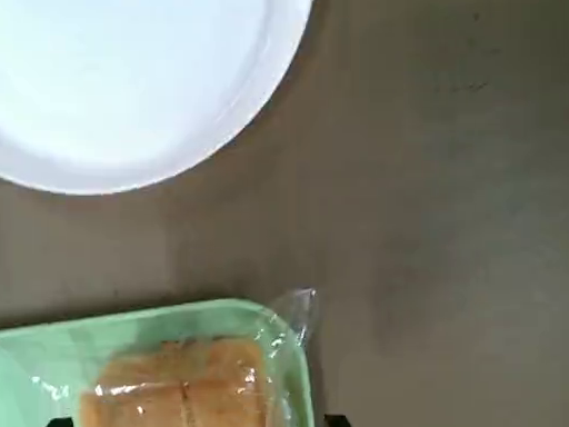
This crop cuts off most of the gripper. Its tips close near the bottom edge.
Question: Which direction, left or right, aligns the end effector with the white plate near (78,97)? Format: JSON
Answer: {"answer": "left"}

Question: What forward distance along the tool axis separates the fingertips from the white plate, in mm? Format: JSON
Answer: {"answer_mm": 49}

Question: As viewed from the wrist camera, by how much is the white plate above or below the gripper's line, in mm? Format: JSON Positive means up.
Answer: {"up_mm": 126}

